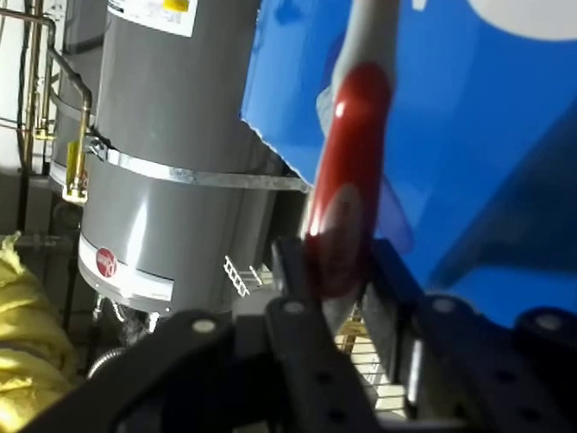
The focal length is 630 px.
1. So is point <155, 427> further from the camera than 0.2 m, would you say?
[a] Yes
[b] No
b
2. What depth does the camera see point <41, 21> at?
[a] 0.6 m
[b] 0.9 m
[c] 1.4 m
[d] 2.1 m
d
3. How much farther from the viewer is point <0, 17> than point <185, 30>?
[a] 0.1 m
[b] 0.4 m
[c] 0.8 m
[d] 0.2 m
c
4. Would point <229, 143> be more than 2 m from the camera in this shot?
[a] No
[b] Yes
a
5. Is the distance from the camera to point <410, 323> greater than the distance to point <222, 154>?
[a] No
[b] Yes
a
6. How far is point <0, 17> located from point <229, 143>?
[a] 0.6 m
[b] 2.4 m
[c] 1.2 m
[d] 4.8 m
c
